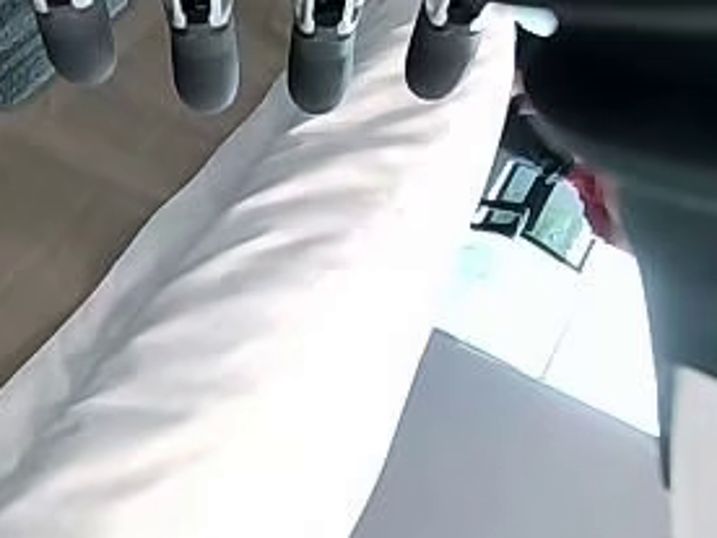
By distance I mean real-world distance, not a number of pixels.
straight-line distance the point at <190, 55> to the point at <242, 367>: 36.7 cm
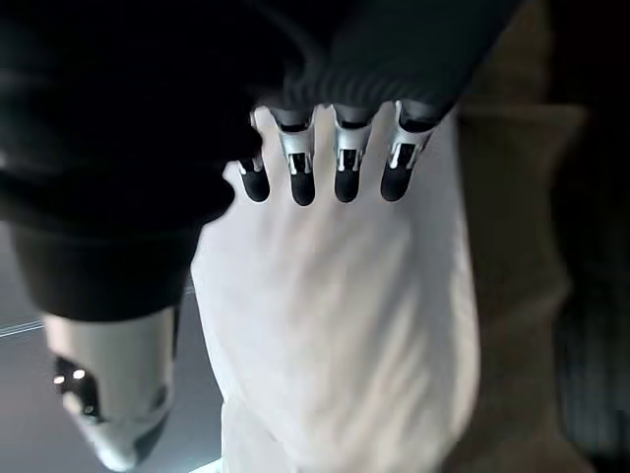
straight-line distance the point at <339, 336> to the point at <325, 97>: 18.6 cm
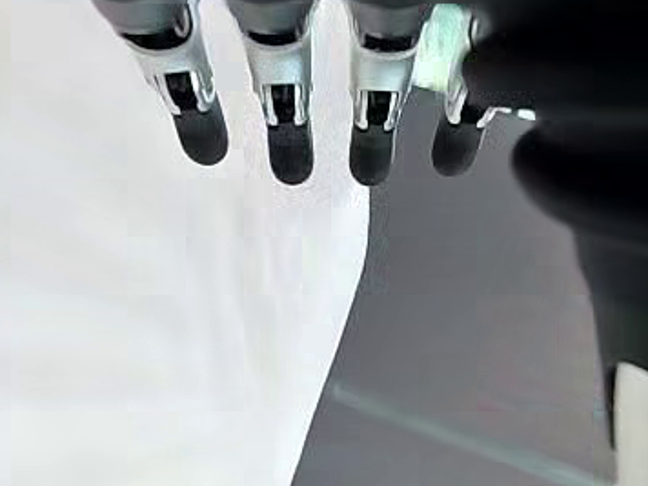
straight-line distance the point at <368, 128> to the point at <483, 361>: 87.8 cm
